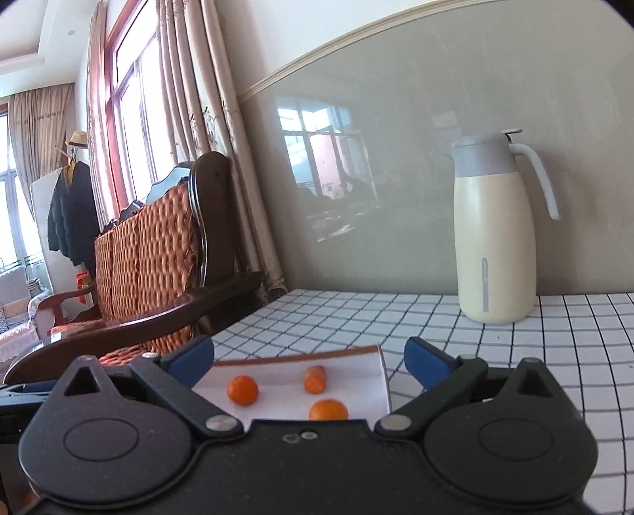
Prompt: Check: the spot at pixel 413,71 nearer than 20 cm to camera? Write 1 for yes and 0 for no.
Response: 0

